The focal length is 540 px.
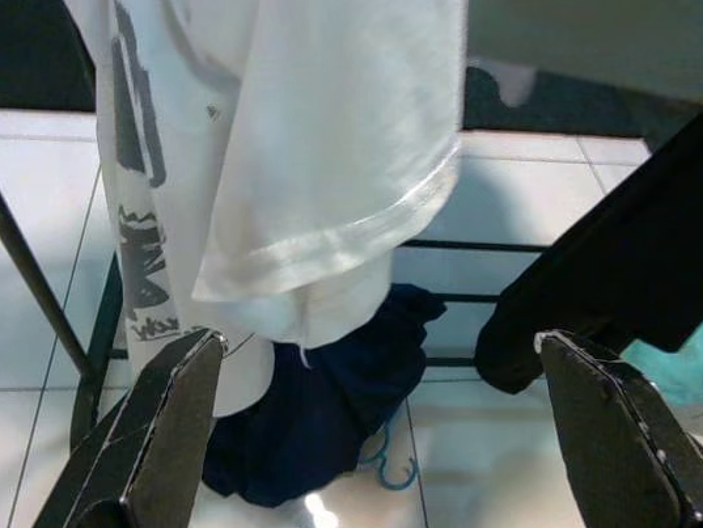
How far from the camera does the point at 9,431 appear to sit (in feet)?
2.463

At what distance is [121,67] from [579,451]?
251 millimetres

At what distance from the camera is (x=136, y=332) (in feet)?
1.249

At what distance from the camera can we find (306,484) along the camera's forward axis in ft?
2.447

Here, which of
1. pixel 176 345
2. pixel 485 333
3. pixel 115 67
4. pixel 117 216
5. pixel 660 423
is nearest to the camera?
pixel 660 423

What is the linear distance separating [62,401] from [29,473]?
108 millimetres

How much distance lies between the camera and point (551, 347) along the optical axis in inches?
4.21

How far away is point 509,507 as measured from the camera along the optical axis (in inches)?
31.56

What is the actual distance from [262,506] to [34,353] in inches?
17.05

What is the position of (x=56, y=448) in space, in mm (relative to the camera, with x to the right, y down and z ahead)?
(-425, 266, 747)

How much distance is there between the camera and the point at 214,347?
0.337ft

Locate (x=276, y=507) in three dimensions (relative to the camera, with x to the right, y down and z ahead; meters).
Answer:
(-0.108, 0.350, 0.748)

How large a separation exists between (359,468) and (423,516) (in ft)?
0.384

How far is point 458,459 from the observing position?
832mm

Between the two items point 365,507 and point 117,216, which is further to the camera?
point 365,507

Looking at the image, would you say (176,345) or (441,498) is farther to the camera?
(441,498)

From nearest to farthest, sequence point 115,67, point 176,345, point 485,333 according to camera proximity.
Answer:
point 176,345, point 115,67, point 485,333

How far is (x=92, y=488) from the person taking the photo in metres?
0.065

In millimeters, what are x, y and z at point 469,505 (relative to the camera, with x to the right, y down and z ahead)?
(179, 366, 795)

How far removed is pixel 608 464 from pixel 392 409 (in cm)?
69.2

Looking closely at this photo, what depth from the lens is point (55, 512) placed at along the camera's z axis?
0.063 metres

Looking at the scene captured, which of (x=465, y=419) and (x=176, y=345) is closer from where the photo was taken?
(x=176, y=345)
